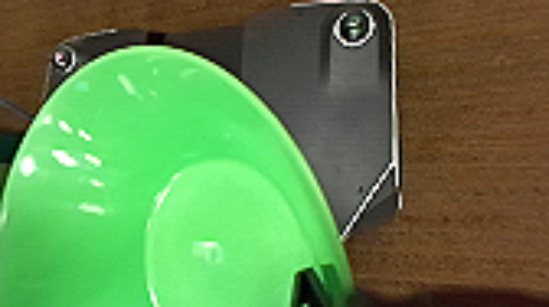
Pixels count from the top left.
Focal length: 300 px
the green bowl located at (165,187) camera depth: 18.2cm
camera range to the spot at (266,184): 16.1cm
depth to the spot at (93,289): 17.1cm
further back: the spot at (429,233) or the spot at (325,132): the spot at (429,233)
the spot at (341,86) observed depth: 42.3cm
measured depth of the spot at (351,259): 69.5cm
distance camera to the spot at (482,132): 57.1cm
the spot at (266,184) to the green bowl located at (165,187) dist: 6.6cm
